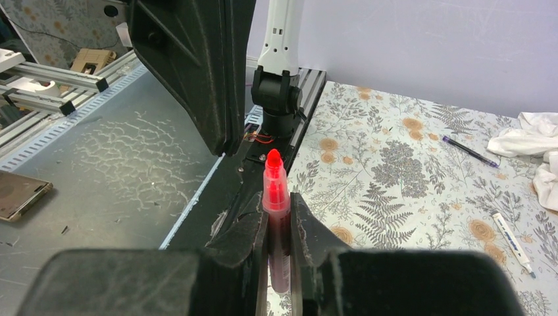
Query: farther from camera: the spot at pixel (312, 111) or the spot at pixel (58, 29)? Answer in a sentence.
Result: My answer is the spot at pixel (58, 29).
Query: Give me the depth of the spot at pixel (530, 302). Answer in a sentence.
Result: It's roughly 38.5cm from the lens.
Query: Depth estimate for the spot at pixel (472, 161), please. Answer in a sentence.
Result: It's roughly 57.5cm from the lens.
